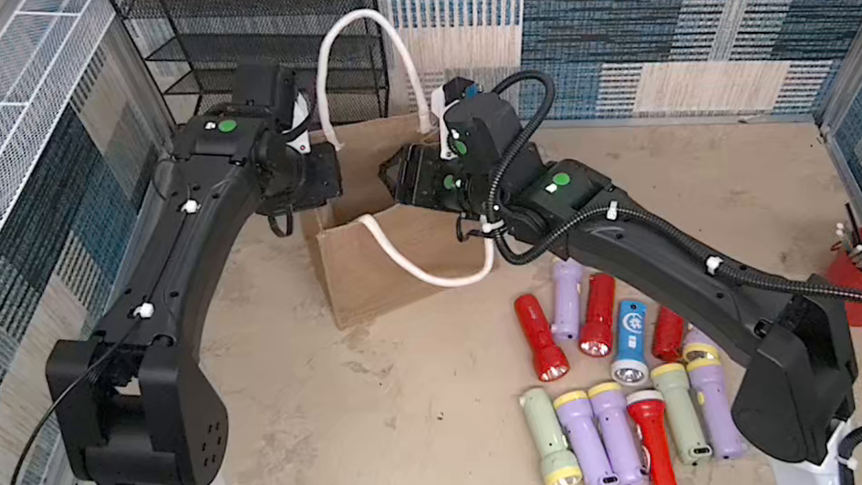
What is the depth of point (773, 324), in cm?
50.9
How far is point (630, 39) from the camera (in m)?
1.14
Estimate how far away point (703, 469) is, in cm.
85.3
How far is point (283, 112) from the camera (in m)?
0.69
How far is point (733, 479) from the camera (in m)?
0.85
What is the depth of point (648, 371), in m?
0.91
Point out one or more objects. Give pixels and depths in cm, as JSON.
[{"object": "purple flashlight", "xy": [608, 401], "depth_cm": 87.8}, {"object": "purple flashlight", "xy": [576, 409], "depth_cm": 87.3}, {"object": "blue flashlight", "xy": [630, 369], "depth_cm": 90.7}, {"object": "red flashlight lower row", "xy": [647, 407], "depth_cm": 87.2}]
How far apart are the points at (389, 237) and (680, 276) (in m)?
0.37
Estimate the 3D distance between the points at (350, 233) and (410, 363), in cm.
20.9
